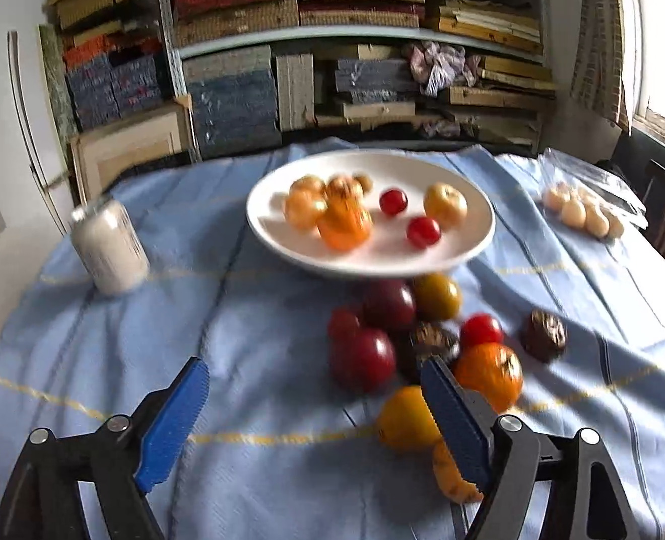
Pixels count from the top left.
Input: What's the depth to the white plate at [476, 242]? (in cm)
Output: 25.8 cm.
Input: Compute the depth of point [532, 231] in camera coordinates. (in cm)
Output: 31.2 cm.
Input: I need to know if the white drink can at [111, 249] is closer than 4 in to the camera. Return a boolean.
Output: False
